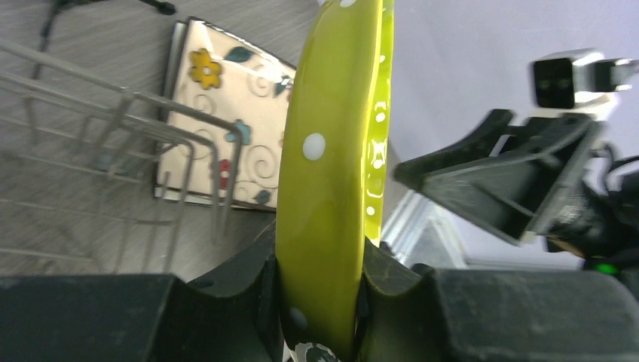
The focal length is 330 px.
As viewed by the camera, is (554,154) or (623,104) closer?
(554,154)

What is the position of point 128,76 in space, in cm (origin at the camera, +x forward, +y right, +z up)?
(36.5, -21.5, 11.9)

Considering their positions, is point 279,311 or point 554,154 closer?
point 279,311

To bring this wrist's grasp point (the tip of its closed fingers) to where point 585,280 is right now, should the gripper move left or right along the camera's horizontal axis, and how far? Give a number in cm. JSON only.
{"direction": "right", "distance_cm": 3.1}

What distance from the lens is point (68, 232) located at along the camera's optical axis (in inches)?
12.44

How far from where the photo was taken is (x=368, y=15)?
90 millimetres

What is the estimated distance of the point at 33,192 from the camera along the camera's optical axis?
11.91 inches

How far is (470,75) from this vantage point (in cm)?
53.9

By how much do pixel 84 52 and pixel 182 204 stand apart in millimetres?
191

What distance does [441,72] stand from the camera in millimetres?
564

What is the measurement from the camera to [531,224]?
224 millimetres

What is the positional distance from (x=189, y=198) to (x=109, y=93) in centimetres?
14.2

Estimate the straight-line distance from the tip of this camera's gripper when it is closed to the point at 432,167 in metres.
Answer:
0.14

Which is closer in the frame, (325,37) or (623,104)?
(325,37)

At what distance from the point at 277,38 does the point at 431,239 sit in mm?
518

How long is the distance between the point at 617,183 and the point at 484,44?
1.051 feet

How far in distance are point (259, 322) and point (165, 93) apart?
1.212 ft

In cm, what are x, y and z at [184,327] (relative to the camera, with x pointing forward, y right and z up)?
(4.1, -1.7, -1.8)

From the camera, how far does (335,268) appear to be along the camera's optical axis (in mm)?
83

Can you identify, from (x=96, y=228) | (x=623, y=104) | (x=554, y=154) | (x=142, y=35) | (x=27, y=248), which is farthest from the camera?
(x=623, y=104)

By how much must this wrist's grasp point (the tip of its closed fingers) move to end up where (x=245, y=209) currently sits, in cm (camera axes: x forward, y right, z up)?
(29.0, -9.7, -1.9)

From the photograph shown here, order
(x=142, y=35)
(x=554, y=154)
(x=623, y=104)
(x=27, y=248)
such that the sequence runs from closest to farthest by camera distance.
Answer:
(x=554, y=154) → (x=27, y=248) → (x=142, y=35) → (x=623, y=104)

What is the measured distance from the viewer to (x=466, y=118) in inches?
23.24

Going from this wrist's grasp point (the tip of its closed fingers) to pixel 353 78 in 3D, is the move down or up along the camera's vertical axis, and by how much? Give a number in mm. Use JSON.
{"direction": "up", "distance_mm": 45}

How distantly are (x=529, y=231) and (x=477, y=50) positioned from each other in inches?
15.29

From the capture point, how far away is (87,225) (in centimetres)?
32.7

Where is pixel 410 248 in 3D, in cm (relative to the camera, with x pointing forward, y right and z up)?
(66.9, 18.7, -13.7)
